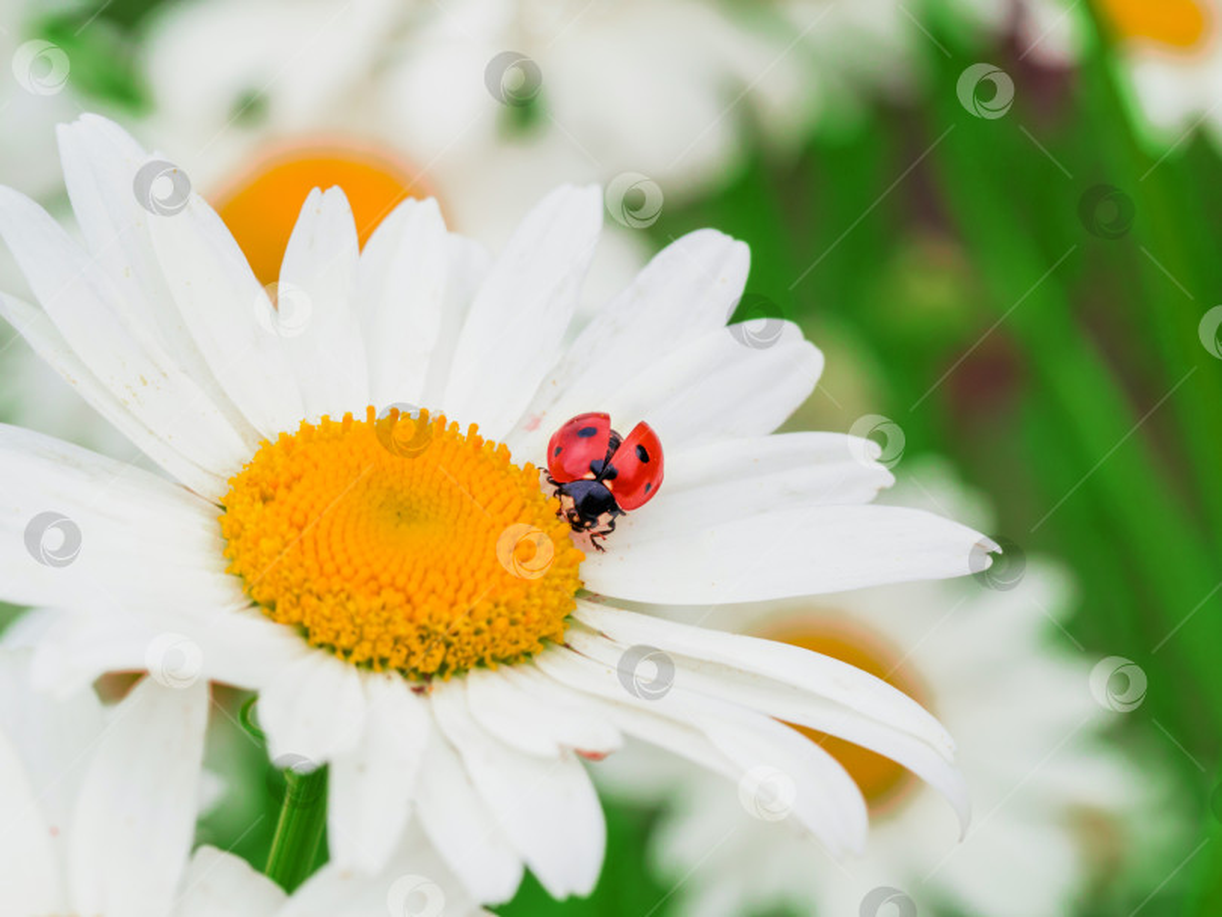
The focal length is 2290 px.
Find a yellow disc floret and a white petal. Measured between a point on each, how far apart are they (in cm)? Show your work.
Yellow disc floret: pixel (402, 543), depth ≈ 12.3 cm
White petal: pixel (780, 555), depth ≈ 12.8 cm
Difference in the image plane ≈ 2.1 cm
Depth difference = 12.8 - 12.3 = 0.5 cm
Total distance = √(difference in the image plane² + depth difference²) = √(2.1² + 0.5²) = 2.2 cm
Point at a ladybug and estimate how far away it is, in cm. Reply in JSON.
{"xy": [602, 472], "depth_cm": 13.0}
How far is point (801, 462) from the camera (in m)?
0.13
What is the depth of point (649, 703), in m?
0.12
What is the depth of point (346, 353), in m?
0.14
